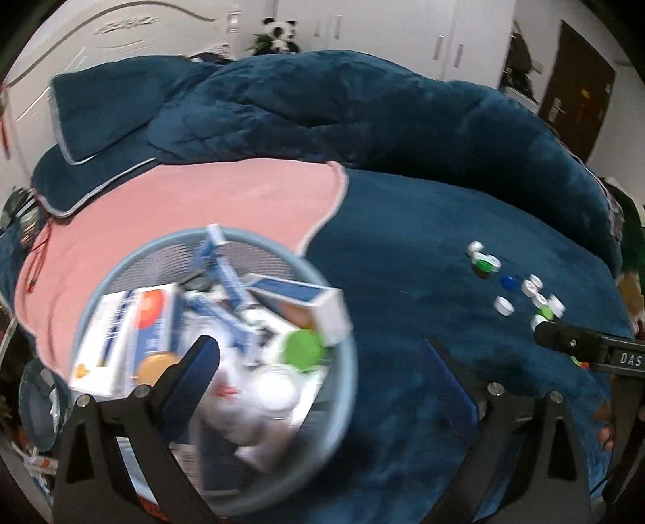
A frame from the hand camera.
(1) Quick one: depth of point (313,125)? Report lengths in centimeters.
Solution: Point (313,125) sits about 48.1 cm away.
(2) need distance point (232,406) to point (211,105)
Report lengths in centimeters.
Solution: Estimated: 62.4 cm.
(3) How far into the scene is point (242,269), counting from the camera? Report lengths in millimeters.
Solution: 230 mm.
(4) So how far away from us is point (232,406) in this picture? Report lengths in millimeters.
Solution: Roughly 129 mm from the viewpoint.
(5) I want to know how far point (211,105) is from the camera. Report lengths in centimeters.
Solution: About 46.5 cm.
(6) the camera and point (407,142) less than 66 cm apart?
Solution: Yes
